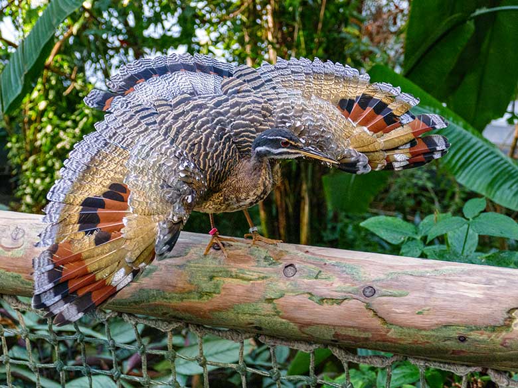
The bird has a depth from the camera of 101.1 cm.
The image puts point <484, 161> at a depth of 139.0 cm.
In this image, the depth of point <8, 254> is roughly 104.3 cm.
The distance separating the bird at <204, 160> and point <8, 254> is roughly 28.4 cm.
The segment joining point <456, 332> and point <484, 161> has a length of 56.6 cm.
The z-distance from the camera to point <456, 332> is 89.2 cm.
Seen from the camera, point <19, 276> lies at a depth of 104.2 cm.
